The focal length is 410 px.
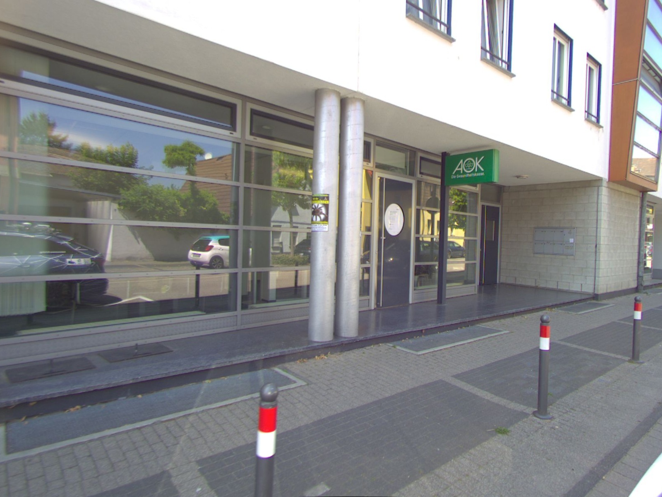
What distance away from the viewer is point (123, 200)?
431 cm

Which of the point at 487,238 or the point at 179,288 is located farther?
the point at 487,238

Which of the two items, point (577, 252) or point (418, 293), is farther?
point (577, 252)

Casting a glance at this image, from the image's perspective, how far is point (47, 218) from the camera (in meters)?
3.90

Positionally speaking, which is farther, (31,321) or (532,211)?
(532,211)

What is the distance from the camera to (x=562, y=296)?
909cm

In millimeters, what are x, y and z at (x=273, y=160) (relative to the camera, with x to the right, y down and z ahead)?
(-1025, -1529, 7412)

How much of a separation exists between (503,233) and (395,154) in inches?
237

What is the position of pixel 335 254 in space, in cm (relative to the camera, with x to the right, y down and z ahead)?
(6, 7, 491)

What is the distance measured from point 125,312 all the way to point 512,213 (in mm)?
10235

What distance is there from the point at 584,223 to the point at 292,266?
845 cm

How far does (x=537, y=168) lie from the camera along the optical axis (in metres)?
9.34

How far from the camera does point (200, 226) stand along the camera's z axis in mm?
4864

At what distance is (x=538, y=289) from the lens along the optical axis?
35.9 ft

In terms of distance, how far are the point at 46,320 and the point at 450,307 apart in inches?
243

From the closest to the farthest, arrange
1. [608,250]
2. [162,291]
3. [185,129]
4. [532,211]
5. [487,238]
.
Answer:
[185,129], [162,291], [608,250], [532,211], [487,238]

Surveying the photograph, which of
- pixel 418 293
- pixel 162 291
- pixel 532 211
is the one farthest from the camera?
pixel 532 211

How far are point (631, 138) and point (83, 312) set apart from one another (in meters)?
12.0

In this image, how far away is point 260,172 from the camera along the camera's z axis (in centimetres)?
771

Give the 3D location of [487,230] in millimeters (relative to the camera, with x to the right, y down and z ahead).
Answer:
(4828, -522, 12441)

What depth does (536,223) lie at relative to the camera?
1160 centimetres

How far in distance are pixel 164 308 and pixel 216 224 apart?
8.01 feet

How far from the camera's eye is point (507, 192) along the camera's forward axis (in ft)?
39.2
